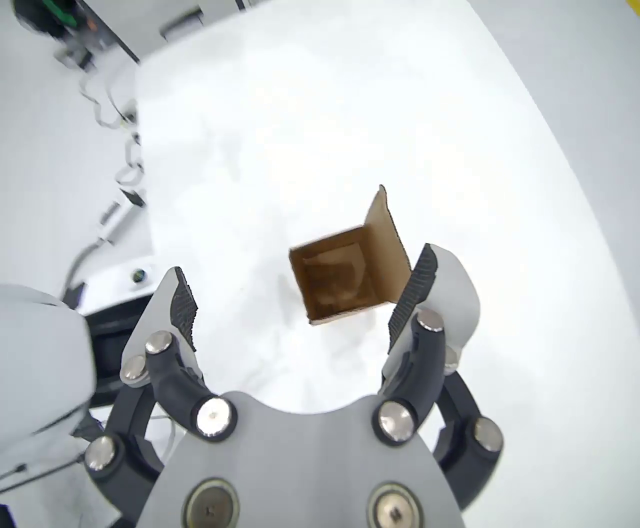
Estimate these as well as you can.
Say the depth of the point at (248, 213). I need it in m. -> 0.356 m
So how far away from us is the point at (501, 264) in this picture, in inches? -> 11.1 in
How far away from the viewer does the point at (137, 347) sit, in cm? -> 8.3 cm
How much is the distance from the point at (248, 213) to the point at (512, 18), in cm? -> 162.9 cm
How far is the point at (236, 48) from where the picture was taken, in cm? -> 39.1 cm
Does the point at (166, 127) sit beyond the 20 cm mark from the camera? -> yes
